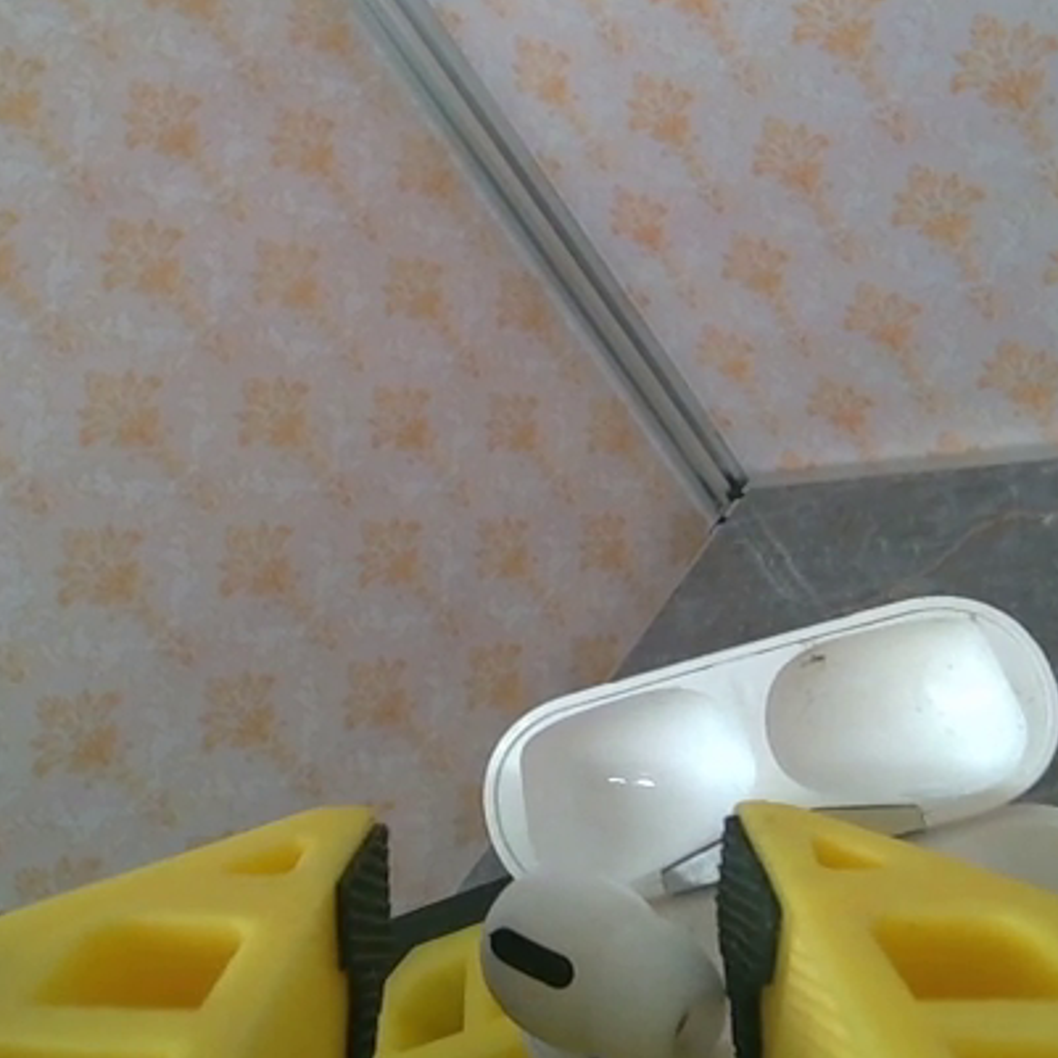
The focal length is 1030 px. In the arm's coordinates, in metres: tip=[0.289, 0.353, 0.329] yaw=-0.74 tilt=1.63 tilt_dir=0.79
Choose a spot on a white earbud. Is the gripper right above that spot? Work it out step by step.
White earbud: pixel (592, 974)
Spot straight below the gripper: (593, 891)
Offset right in the picture ≈ -0.002 m
Offset up in the picture ≈ -0.006 m
Picture right, in the arm's axes = (cos(yaw), sin(yaw)) = (cos(-0.74), sin(-0.74)) = (0.738, -0.674)
Picture up, in the arm's axes = (-sin(yaw), cos(yaw)) = (0.674, 0.738)
Move = offset right × picture right + offset up × picture up = -0.002 × (0.738, -0.674) + (-0.006) × (0.674, 0.738) = (-0.006, -0.003) m
New position = tip + move = (0.289, 0.353) + (-0.006, -0.003) = (0.283, 0.350) m
Length of the move = √((-0.006)² + (-0.003)²) = 0.007 m
Lined up (within 0.02 m)? 0.007 < 0.02, so yes
